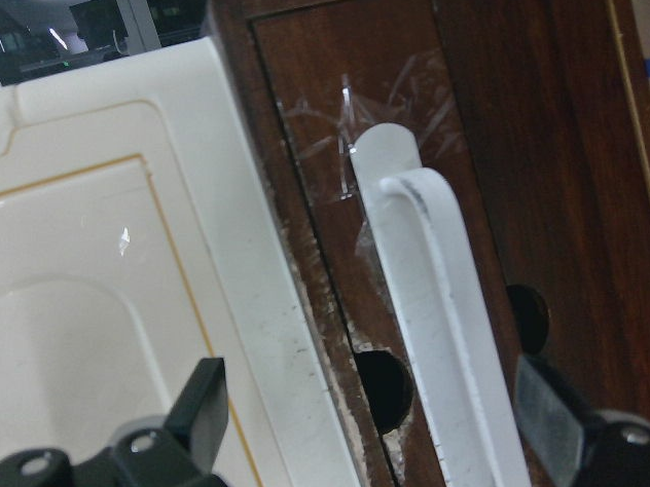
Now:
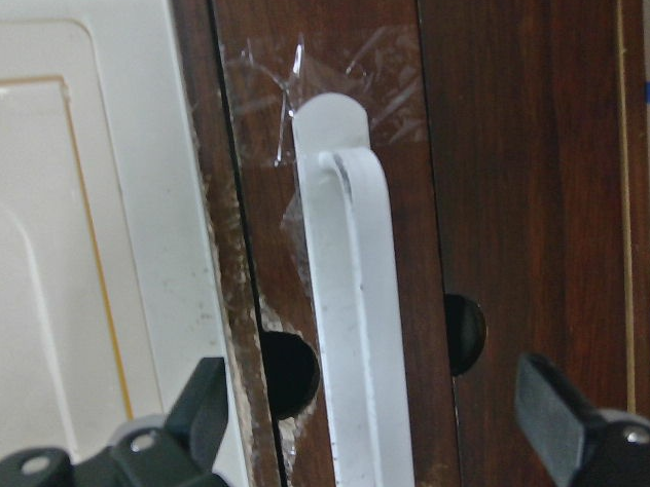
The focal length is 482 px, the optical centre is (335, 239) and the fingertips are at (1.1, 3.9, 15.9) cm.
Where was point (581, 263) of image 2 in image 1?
[619, 234]
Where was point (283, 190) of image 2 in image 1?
[352, 220]
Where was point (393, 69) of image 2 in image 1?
[428, 91]
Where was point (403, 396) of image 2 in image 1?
[503, 387]
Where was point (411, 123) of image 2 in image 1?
[452, 136]
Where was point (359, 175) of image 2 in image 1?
[431, 194]
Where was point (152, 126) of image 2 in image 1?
[227, 184]
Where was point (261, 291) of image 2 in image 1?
[349, 316]
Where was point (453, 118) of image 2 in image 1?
[486, 125]
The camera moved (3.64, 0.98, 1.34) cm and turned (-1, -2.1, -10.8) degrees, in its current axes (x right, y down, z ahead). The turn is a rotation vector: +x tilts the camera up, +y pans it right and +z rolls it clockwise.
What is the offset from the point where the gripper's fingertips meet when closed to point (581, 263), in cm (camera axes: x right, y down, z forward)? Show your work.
Same point in image 1: (619, 234)
Lens distortion: small
Corrected for the turn = (619, 234) rotated by (1, 2.1, 10.8) degrees = (640, 282)
Parallax in x = 640 - 581 = 59 px
Pixels from centre = 640 - 335 = 305 px
Depth = (focal length × move right - pixels from centre × move ahead) / parallax = (482 × 3.64 - 305 × 1.34) / 59 = (1754.48 - 408.7) / 59 = 1345.78 / 59 = 22.8 cm
Right of the camera = (x - centre x) × depth / focal length = (581 - 335) × 22.8 / 482 = 11.6 cm
Down from the camera = (y - centre y) × depth / focal length = (263 - 239) × 22.8 / 482 = 1.1 cm
From the fingertips = (right, down, depth) - fingertips = (11.6, 1.1, 22.8) - (1.1, 3.9, 15.9) = (10.5, -2.8, 6.9) cm
Is that point where the fingertips would close? no
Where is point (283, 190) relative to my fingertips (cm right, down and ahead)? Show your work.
Same point in image 1: (352, 220)
Lens distortion: small
Corrected for the turn = (352, 220) rotated by (1, 2.1, 10.8) degrees = (374, 217)
Parallax in x = 374 - 283 = 91 px
Pixels from centre = 374 - 335 = 39 px
Depth = (focal length × move right - pixels from centre × move ahead) / parallax = (482 × 3.64 - 39 × 1.34) / 91 = (1754.48 - 52.26) / 91 = 1702.22 / 91 = 18.7 cm
Right of the camera = (x - centre x) × depth / focal length = (283 - 335) × 18.7 / 482 = -2.0 cm
Down from the camera = (y - centre y) × depth / focal length = (190 - 239) × 18.7 / 482 = -1.9 cm
From the fingertips = (right, down, depth) - fingertips = (-2.0, -1.9, 18.7) - (1.1, 3.9, 15.9) = (-3.1, -5.8, 2.8) cm
Is that point where the fingertips would close? no
